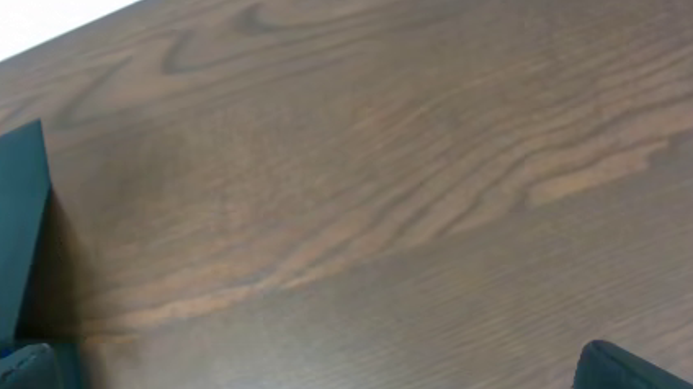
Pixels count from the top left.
- From where this photo was taken, how far away is pixel [324, 226]? In cm, please. Format: JSON
- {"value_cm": 47.6}
- What's the distance to pixel [10, 280] from the camera position? In cm, please. Format: JSON
- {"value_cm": 46.4}
- Does the gap between the lens and pixel [311, 183] exceed 60 centimeters? Format: JSON
- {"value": false}
